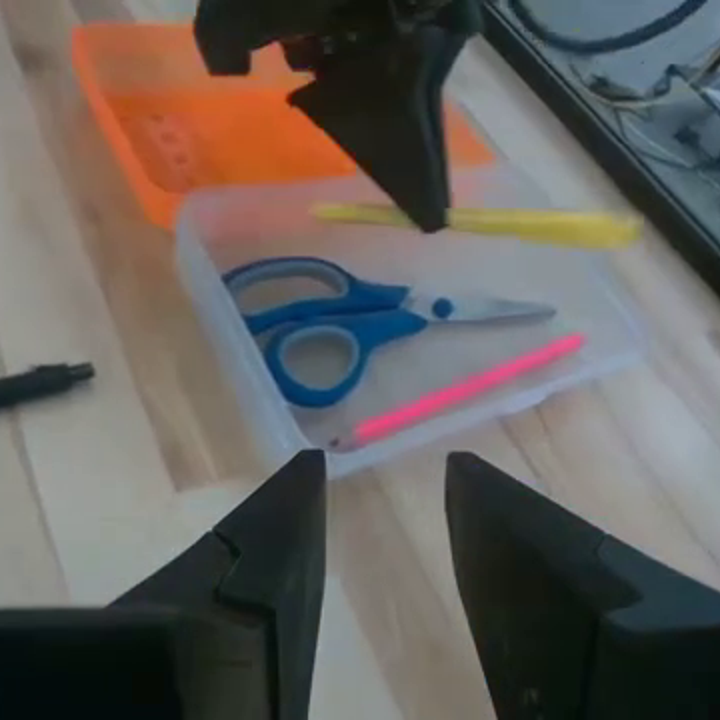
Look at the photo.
Facing the lens head-on, would the yellow pen at pixel (589, 231) be off to your left or right? -> left
Relative to the yellow pen at pixel (589, 231), does the gripper go away from or toward it when sliding slightly left in the camera's view? -> away from
